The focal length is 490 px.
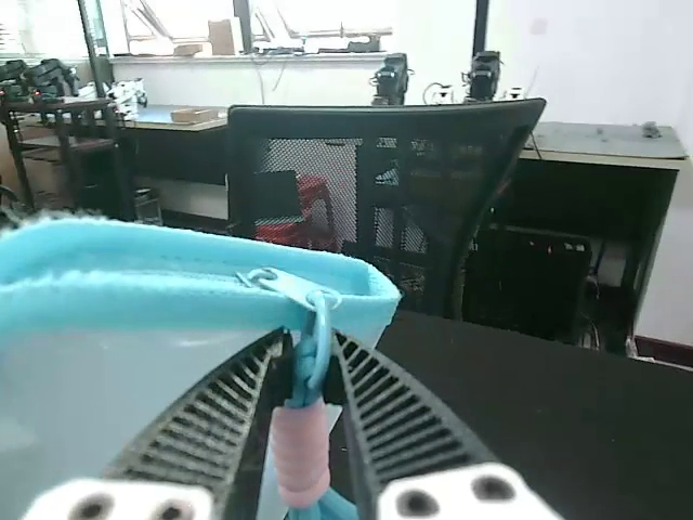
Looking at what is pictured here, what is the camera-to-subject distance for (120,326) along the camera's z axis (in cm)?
11.5

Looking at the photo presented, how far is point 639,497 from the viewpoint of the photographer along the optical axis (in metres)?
0.290

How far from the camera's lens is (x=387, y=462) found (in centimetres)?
8.7

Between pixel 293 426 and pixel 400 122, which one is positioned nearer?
pixel 293 426

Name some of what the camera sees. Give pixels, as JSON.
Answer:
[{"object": "mesh office chair", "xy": [433, 184]}, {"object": "blue pull cord", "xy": [311, 351]}]

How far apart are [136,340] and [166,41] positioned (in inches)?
107.20

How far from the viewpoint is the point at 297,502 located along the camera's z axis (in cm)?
15.0

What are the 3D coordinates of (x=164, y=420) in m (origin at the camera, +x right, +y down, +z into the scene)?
(-0.032, 0.030, 0.091)

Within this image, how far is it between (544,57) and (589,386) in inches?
55.80

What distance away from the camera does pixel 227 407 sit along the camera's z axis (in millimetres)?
96

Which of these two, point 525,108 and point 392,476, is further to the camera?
point 525,108

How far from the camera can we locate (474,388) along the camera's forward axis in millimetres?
376

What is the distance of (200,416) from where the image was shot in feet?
0.307

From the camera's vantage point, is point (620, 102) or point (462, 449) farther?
point (620, 102)

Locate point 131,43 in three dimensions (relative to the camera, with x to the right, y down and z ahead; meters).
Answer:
(-1.072, -1.098, 2.548)

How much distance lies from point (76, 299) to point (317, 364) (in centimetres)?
5.7

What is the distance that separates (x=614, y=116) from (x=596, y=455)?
1.417m

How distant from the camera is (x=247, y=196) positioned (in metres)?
0.706
